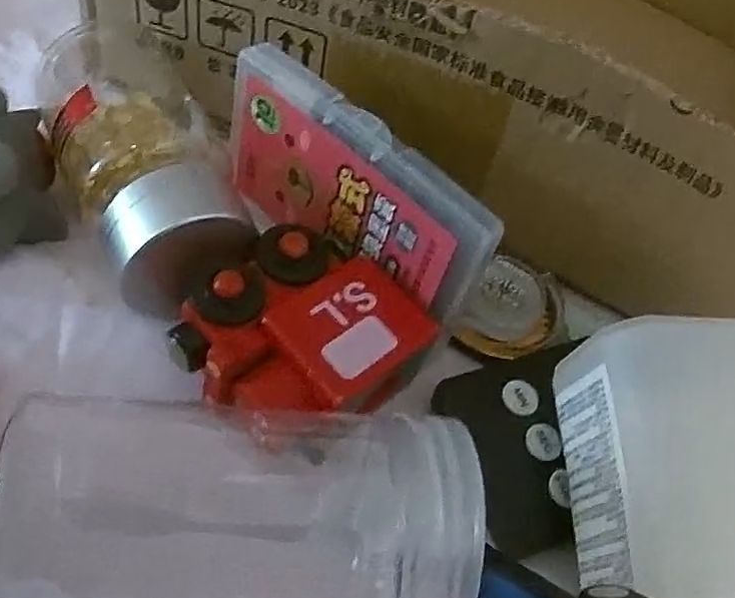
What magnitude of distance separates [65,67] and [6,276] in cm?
10.4

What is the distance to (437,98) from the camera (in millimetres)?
208

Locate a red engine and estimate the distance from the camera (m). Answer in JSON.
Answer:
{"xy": [308, 331], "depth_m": 0.176}

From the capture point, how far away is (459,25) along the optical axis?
18.8 cm

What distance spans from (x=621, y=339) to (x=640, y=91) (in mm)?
64

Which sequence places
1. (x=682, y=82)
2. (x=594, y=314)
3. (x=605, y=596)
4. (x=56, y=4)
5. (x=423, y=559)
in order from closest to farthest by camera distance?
(x=605, y=596) < (x=423, y=559) < (x=594, y=314) < (x=56, y=4) < (x=682, y=82)

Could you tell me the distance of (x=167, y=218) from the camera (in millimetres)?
173

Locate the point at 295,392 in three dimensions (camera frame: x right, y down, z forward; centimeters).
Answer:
(-1.7, 2.2, 17.1)

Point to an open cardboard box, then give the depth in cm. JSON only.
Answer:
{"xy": [449, 15], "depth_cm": 18.8}

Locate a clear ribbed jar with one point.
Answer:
(238,516)

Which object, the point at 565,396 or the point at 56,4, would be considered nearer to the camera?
the point at 565,396

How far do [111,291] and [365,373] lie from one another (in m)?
0.080

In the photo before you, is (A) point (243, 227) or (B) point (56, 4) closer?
(A) point (243, 227)

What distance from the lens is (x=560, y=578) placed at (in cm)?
17.7

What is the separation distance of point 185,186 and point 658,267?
137mm

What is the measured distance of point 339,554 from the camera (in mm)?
116

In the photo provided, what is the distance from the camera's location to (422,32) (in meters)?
0.195

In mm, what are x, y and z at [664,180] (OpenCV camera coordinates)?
(83, -33, 192)

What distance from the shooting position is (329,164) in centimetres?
19.3

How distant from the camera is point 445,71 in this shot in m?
0.200
